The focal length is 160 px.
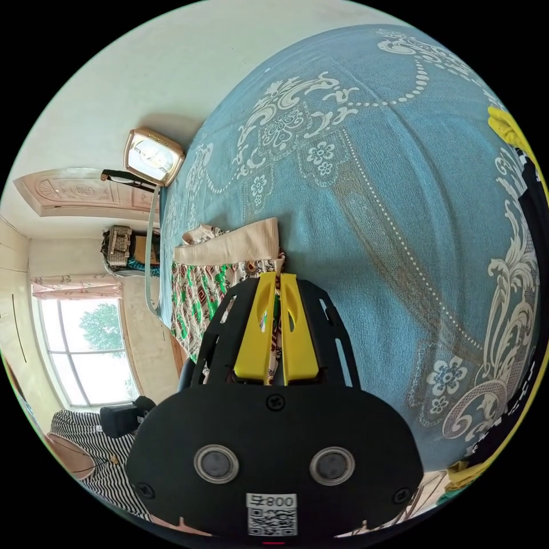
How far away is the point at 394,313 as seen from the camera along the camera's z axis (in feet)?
0.367

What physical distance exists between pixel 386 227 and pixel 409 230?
2.0cm

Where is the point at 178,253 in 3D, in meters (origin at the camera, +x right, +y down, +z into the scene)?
(-0.344, -0.087, 0.500)

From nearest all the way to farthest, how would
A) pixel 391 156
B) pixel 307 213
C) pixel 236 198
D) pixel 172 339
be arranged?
pixel 391 156
pixel 307 213
pixel 236 198
pixel 172 339

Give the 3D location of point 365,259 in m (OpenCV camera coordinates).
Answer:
(0.080, -0.016, 0.130)

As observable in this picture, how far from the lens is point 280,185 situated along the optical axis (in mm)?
201

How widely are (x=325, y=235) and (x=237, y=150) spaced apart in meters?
0.305

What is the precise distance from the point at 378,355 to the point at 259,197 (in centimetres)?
25.4

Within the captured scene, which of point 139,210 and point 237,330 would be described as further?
point 139,210

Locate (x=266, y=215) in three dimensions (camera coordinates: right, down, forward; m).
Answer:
(-0.014, -0.089, 0.219)

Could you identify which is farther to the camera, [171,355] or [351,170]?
[171,355]

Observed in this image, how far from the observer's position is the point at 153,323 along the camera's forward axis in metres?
2.392

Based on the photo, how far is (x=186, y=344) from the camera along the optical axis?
444 millimetres

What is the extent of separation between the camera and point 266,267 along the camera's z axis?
0.197 meters

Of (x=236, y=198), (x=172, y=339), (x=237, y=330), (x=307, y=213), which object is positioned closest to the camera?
(x=237, y=330)

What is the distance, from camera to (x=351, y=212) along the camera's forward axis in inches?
5.40

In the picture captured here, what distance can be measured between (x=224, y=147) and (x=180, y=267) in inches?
15.36

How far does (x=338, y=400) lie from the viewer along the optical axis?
0.143 feet

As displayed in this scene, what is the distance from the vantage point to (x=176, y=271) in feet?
1.676

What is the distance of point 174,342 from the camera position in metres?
2.560

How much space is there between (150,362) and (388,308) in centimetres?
363.8

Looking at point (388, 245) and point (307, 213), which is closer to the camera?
point (388, 245)

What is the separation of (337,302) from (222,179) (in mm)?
357
